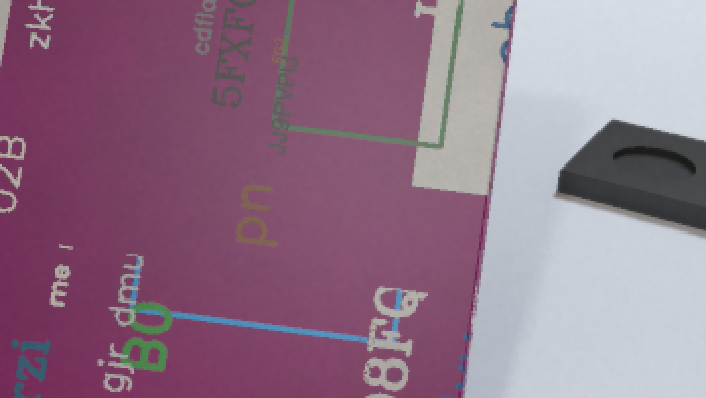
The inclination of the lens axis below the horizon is 25 deg.
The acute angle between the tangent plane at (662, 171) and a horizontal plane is 6 deg.
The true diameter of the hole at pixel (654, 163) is 1.4 inches.
